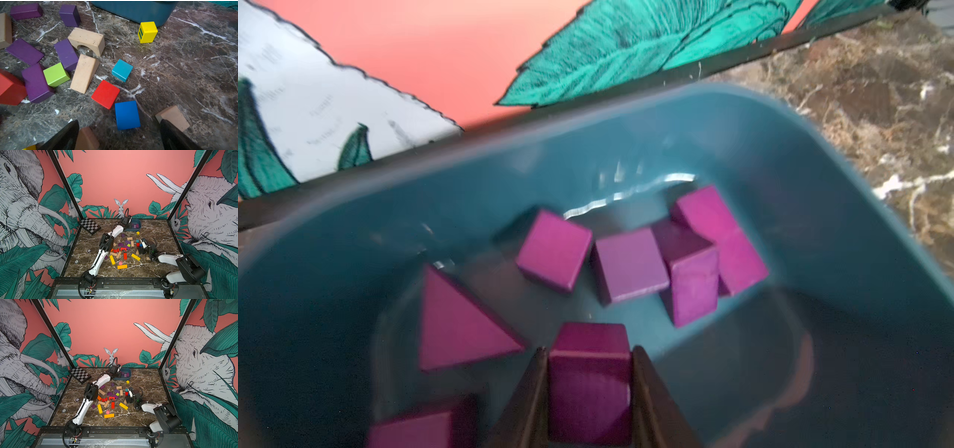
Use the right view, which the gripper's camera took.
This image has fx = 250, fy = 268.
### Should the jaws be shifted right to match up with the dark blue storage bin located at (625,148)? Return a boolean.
true

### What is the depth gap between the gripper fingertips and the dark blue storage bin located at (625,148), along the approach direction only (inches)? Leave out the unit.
3

